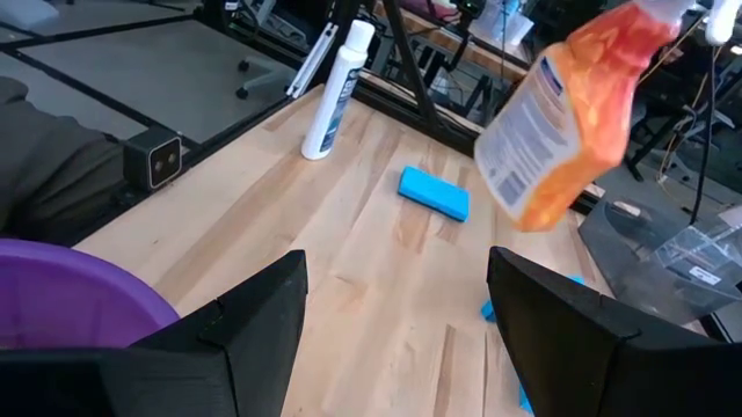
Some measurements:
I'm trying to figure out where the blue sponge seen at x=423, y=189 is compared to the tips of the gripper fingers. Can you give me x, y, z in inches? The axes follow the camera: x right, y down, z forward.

(2.6, -1.7, 16.6)

